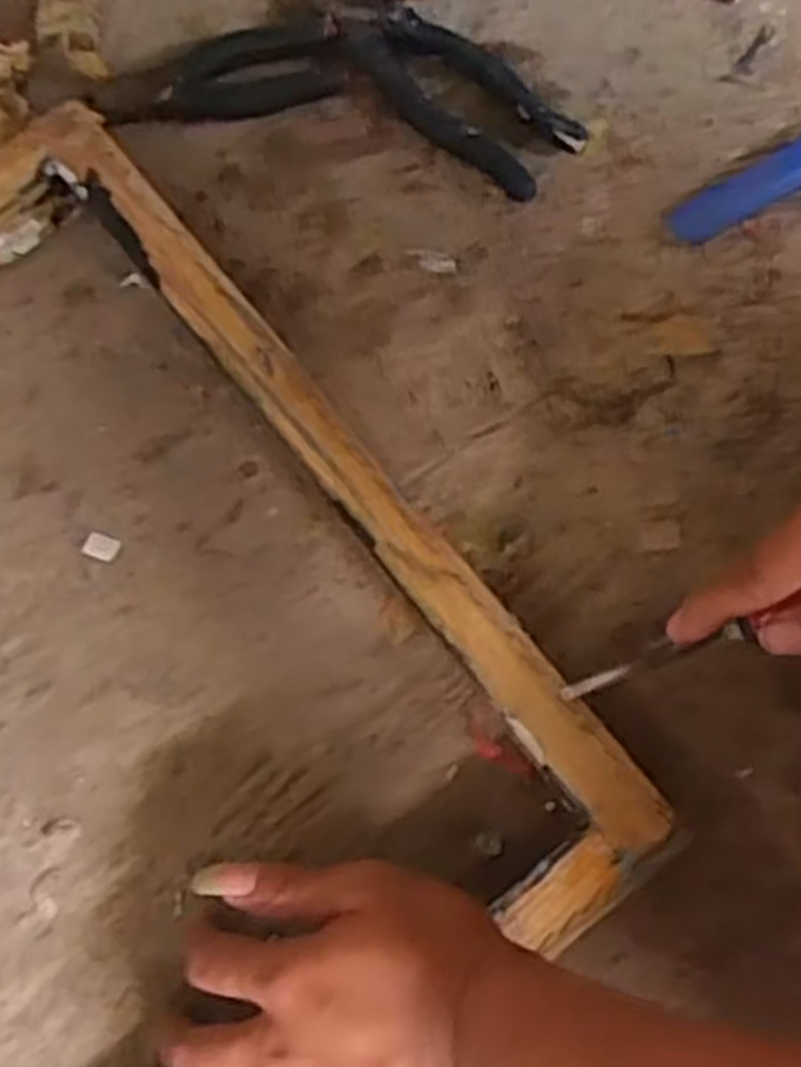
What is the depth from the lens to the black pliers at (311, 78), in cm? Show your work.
Opposite edges: (152, 62), (585, 148)
Physical size parallel to the image plane ≈ 23.8 cm
Size in pixels = √((585 - 152)² + (148 - 62)²) = 441 px
Focal length ≈ 1050 px
Depth = focal length · physical size / size in pixels = 1050 · 23.8 / 441 = 56.7 cm
